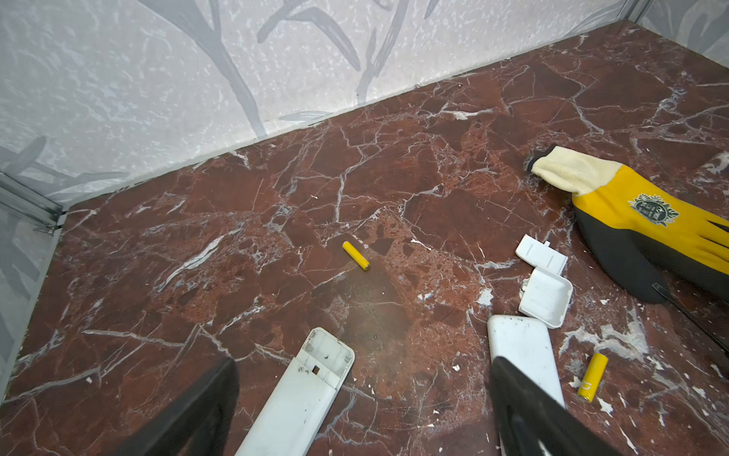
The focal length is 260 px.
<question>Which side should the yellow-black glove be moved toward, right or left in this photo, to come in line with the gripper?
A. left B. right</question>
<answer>A. left</answer>
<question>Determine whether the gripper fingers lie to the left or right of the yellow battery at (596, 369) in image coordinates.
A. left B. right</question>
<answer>A. left</answer>
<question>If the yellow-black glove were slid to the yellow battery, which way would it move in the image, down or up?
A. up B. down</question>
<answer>B. down</answer>
